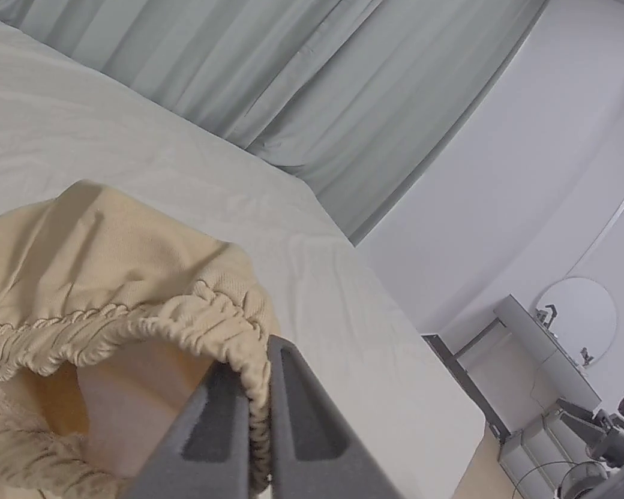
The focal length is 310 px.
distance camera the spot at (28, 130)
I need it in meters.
Approximately 0.399 m.
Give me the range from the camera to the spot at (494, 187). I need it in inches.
Approximately 76.3 in.
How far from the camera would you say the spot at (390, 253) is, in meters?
Approximately 2.252 m.
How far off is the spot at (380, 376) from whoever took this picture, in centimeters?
Approximately 75.5 cm.
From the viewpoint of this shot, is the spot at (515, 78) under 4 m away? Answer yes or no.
Yes.
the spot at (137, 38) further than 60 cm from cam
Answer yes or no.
Yes.
